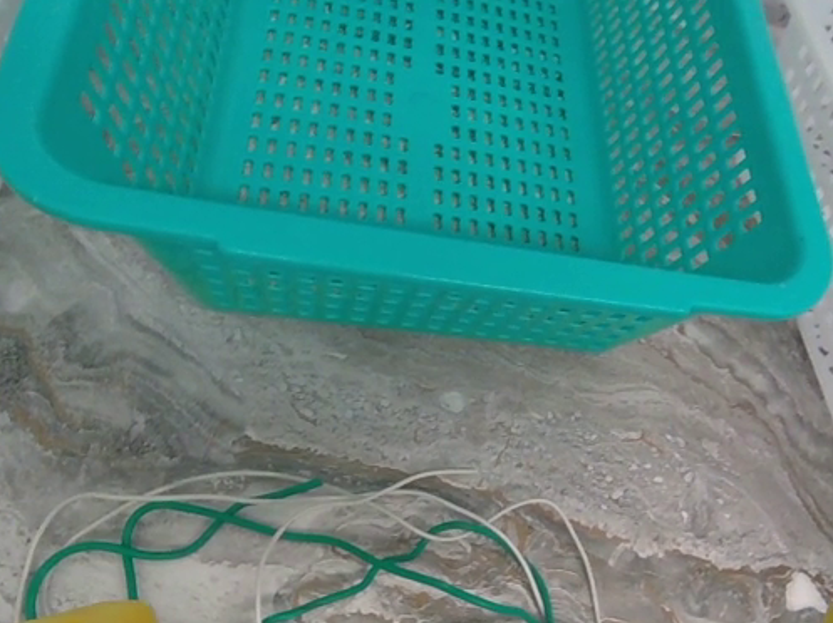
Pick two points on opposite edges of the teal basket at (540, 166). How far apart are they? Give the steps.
Real size ≈ 25.8 cm
Edge pixels: (0, 169), (807, 169)
Size in pixels = 807 - 0 = 807 px
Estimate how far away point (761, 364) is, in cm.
34.0
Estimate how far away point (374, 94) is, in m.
0.343
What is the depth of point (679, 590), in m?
0.278
